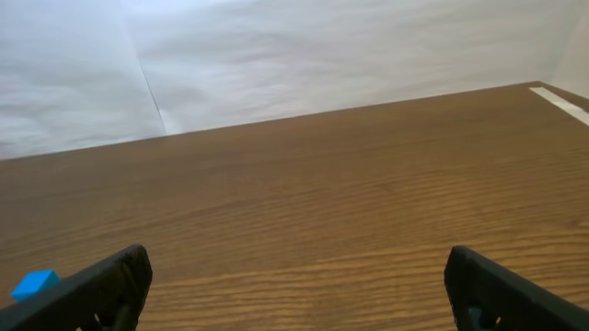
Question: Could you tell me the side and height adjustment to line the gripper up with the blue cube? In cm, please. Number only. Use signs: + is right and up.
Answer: (-25.9, -17.0)

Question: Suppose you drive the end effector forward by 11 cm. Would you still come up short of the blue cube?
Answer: yes

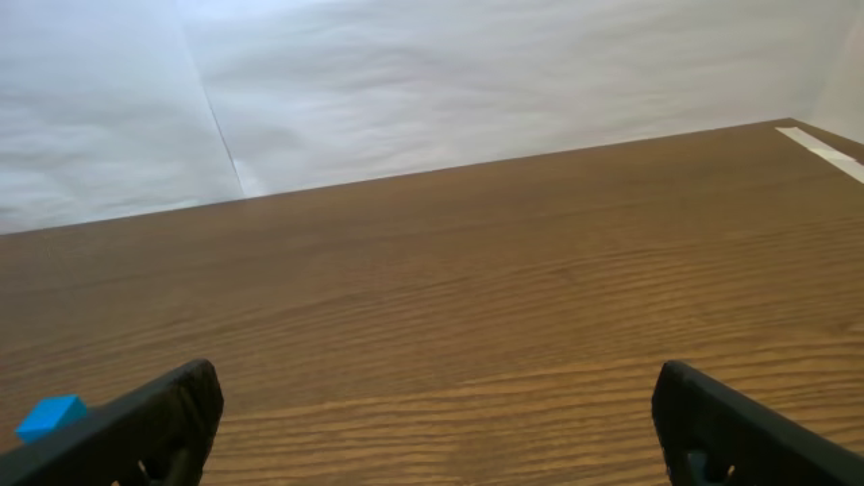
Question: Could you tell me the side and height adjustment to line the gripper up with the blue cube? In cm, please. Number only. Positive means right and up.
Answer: (-26.1, -17.0)

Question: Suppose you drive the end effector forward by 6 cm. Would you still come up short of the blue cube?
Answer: yes

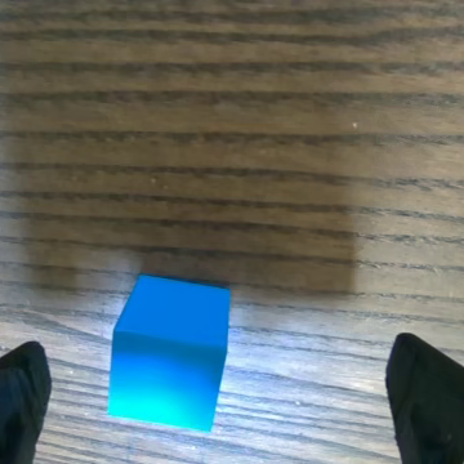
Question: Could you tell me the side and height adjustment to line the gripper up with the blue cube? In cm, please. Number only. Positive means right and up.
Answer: (-0.9, +0.8)

